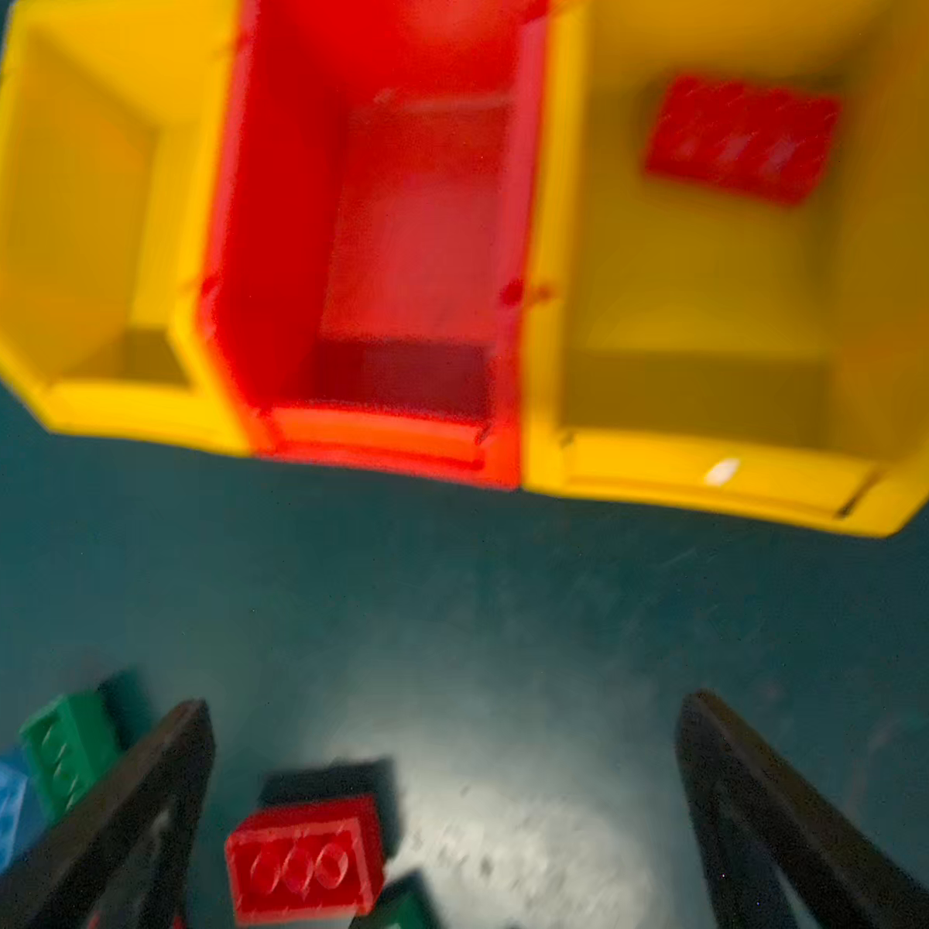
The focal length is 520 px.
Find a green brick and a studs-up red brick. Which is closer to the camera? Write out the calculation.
Green brick: at (68, 740), depth ≈ 25.8 cm
Studs-up red brick: at (306, 859), depth ≈ 22.6 cm
Depths: 22.6 < 25.8
Closer: studs-up red brick
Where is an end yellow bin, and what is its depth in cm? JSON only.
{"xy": [775, 362], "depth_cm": 20.3}
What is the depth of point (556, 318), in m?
0.15
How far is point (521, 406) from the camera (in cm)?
16.9
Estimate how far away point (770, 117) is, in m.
0.20
